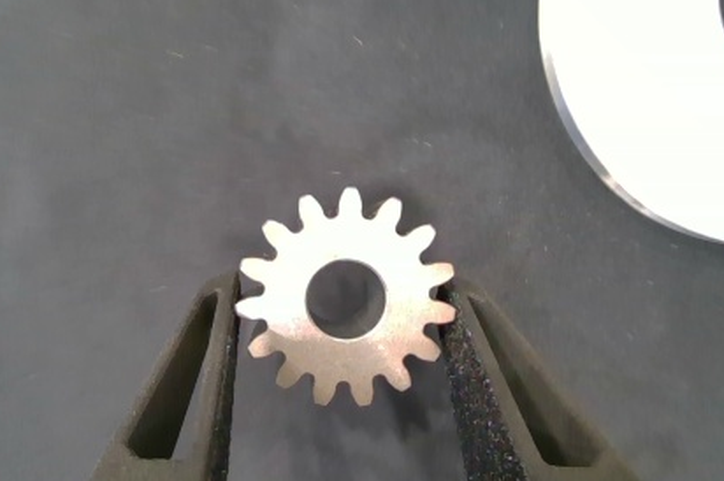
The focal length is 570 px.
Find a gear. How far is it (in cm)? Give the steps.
Position in the image: (357, 239)
Opposite edges: (342, 381), (350, 188)
Span in pixels = √((350 − 342)² + (381 − 188)²) = 193 px
Actual span ≈ 3.6 cm
Distance = focal length × actual span ÷ span in pixels = 570 × 3.6 ÷ 193 = 10.6 cm
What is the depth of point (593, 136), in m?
0.15
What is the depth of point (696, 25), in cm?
15.3
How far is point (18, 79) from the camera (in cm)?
16.4
